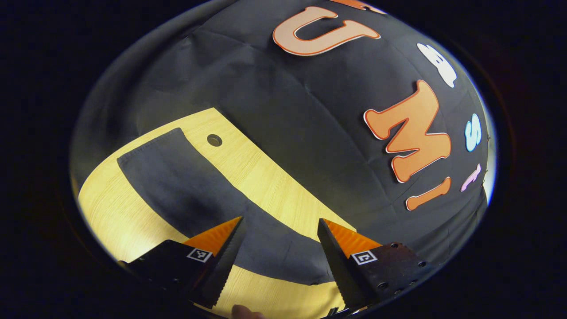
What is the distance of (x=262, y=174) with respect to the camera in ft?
1.760

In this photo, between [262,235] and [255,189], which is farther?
[255,189]

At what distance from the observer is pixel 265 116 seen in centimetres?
51.6

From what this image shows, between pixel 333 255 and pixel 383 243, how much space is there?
37.60 inches

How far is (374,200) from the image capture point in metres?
0.546

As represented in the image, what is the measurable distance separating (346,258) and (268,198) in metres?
0.427

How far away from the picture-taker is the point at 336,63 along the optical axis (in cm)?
29.3

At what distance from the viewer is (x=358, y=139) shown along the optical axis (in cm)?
43.7

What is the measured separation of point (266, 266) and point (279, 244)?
0.099 m

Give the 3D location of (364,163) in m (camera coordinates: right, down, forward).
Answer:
(0.319, 0.003, 0.485)

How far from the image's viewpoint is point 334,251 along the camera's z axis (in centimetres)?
8.3

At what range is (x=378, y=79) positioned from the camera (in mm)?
269

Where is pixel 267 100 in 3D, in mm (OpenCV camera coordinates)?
(-54, -258, 470)

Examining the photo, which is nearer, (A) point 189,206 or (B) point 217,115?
(A) point 189,206

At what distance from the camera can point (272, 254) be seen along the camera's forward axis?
1.064 ft

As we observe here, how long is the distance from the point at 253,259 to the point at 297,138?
478 mm

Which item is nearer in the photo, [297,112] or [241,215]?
[241,215]
